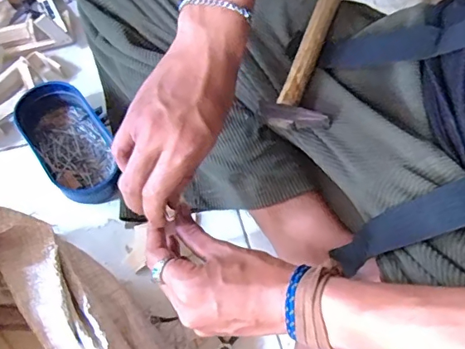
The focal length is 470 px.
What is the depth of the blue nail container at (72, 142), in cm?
55.1
